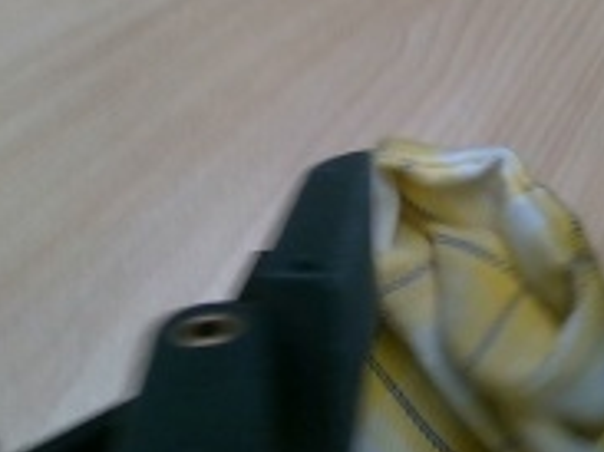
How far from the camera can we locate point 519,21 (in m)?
0.286

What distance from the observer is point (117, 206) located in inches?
8.78

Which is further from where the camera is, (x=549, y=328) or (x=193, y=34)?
(x=193, y=34)

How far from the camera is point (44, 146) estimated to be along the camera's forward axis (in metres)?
0.230

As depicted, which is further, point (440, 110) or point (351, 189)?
point (440, 110)

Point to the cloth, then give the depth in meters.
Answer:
[503, 305], 0.115 meters

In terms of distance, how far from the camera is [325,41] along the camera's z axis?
0.266 meters

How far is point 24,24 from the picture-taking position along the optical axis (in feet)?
0.829

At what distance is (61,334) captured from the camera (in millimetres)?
203

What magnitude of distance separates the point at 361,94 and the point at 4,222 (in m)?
0.119

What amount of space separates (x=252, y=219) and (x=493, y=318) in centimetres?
12.2

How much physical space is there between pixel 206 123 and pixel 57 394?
0.304 ft

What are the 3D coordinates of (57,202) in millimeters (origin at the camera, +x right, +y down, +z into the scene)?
(-69, -7, 222)

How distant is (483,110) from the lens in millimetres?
259

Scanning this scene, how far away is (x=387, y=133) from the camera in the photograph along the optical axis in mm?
248

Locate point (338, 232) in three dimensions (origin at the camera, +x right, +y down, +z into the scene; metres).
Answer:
(0.005, 0.001, 0.085)

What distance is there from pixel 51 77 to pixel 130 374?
0.339ft

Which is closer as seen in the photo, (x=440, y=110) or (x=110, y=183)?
(x=110, y=183)
